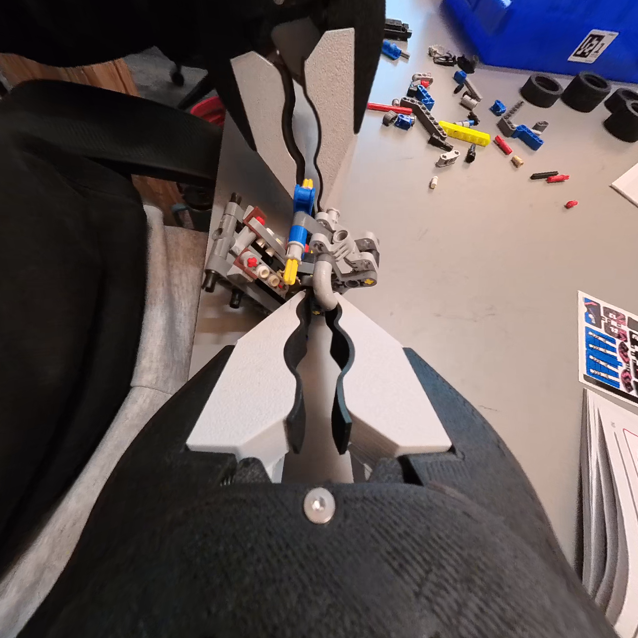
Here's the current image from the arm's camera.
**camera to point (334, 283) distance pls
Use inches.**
5.3 inches.

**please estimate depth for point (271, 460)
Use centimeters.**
7.3 centimeters.

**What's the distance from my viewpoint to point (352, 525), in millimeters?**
47 millimeters.

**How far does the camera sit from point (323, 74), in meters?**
0.135 meters.

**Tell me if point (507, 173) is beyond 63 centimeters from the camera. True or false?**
False.

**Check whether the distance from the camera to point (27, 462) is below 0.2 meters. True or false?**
True.

